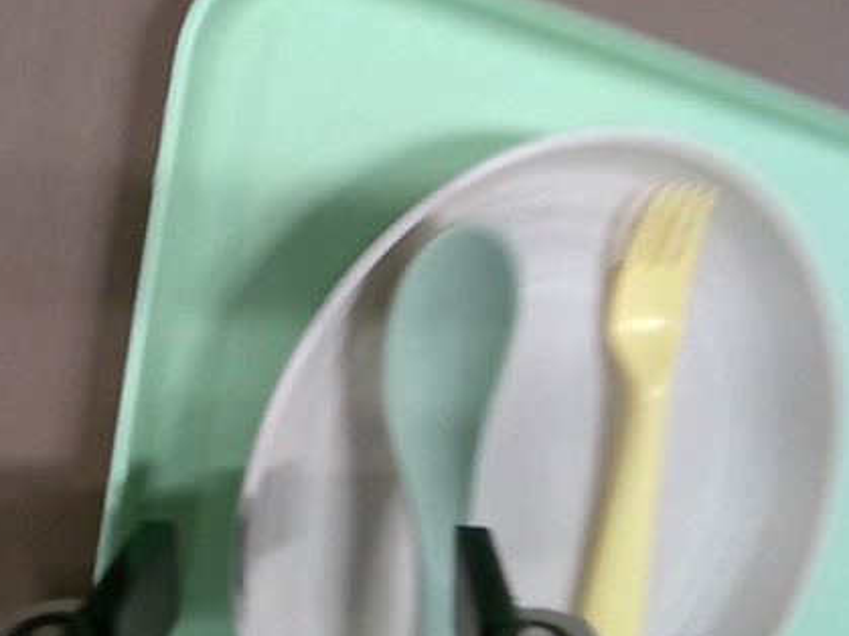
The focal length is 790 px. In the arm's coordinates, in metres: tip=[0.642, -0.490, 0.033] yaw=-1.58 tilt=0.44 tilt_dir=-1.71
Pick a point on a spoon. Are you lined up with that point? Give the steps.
Spoon: pixel (452, 298)
Where the gripper would land: (273, 543)
Gap right in the image: about 0.039 m
Gap up in the image: about 0.057 m
Image right, in the arm's axes = (cos(yaw), sin(yaw)) = (cos(-1.58), sin(-1.58)) = (-0.009, -1.000)
Image up, in the arm's axes = (-sin(yaw), cos(yaw)) = (1.000, -0.009)
Move = gap right * image right + gap up * image up = 0.039 * (-0.009, -1.000) + 0.057 * (1.000, -0.009) = (0.057, -0.040) m
Target = tip + move = (0.642, -0.490) + (0.057, -0.040) = (0.699, -0.530) m
Length of the move = sqrt(0.057^2 + (-0.040)^2) = 0.070 m
Lined up (within 0.02 m)? 0.070 >= 0.02, so no
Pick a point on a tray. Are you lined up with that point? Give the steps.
Tray: pixel (349, 69)
Where the gripper would land: (273, 543)
Gap right in the image: about 0.026 m
Gap up in the image: about 0.111 m
Image right, in the arm's axes = (cos(yaw), sin(yaw)) = (cos(-1.58), sin(-1.58)) = (-0.009, -1.000)
Image up, in the arm's axes = (-sin(yaw), cos(yaw)) = (1.000, -0.009)
Move = gap right * image right + gap up * image up = 0.026 * (-0.009, -1.000) + 0.111 * (1.000, -0.009) = (0.111, -0.027) m
Target = tip + move = (0.642, -0.490) + (0.111, -0.027) = (0.753, -0.517) m
Length of the move = sqrt(0.111^2 + (-0.027)^2) = 0.114 m
Lined up (within 0.02 m)? 0.114 >= 0.02, so no
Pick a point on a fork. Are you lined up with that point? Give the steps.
Fork: pixel (651, 282)
Where the gripper would land: (273, 543)
Gap right in the image: about 0.116 m
Gap up in the image: about 0.054 m
Image right, in the arm's axes = (cos(yaw), sin(yaw)) = (cos(-1.58), sin(-1.58)) = (-0.009, -1.000)
Image up, in the arm's axes = (-sin(yaw), cos(yaw)) = (1.000, -0.009)
Move = gap right * image right + gap up * image up = 0.116 * (-0.009, -1.000) + 0.054 * (1.000, -0.009) = (0.053, -0.116) m
Target = tip + move = (0.642, -0.490) + (0.053, -0.116) = (0.695, -0.606) m
Length of the move = sqrt(0.053^2 + (-0.116)^2) = 0.128 m
Lined up (within 0.02 m)? 0.128 >= 0.02, so no
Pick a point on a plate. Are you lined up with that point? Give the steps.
Plate: pixel (327, 539)
Where the gripper would land: (273, 543)
Gap right in the image: about 0.015 m
Gap up in the image: about -0.005 m
Image right, in the arm's axes = (cos(yaw), sin(yaw)) = (cos(-1.58), sin(-1.58)) = (-0.009, -1.000)
Image up, in the arm's axes = (-sin(yaw), cos(yaw)) = (1.000, -0.009)
Move = gap right * image right + gap up * image up = 0.015 * (-0.009, -1.000) + (-0.005) * (1.000, -0.009) = (-0.005, -0.015) m
Target = tip + move = (0.642, -0.490) + (-0.005, -0.015) = (0.637, -0.505) m
Length of the move = sqrt((-0.005)^2 + (-0.015)^2) = 0.016 m
Lined up (within 0.02 m)? 0.016 < 0.02, so yes
